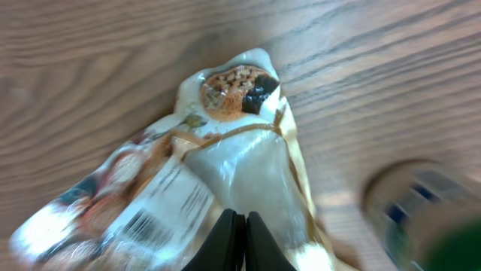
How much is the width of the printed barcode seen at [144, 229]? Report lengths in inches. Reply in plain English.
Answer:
The span of the printed barcode seen at [144, 229] from edge to edge is 0.6 in.
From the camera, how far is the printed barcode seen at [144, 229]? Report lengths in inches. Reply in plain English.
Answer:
The printed barcode seen at [144, 229] lies at roughly 5.0 in from the camera.
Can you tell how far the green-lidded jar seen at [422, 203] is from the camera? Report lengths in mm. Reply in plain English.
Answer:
Relative to the camera, the green-lidded jar seen at [422, 203] sits at a depth of 124 mm.
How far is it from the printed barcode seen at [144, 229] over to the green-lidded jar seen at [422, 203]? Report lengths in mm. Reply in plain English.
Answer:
The segment joining the printed barcode seen at [144, 229] and the green-lidded jar seen at [422, 203] has a length of 144 mm.
